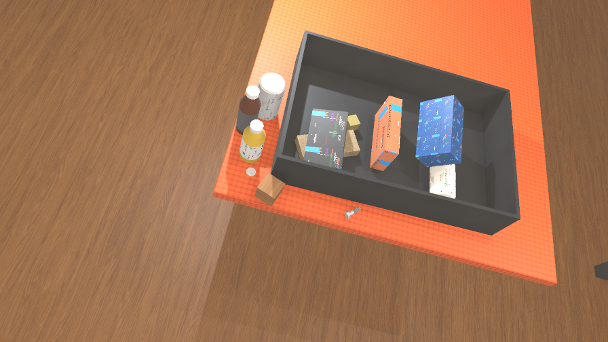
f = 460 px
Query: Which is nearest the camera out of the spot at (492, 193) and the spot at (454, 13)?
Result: the spot at (492, 193)
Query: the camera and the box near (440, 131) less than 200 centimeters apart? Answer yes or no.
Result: yes
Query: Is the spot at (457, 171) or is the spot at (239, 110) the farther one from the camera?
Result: the spot at (457, 171)
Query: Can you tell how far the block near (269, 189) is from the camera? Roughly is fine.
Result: 106 centimeters
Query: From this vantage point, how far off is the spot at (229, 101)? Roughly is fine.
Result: 201 centimeters
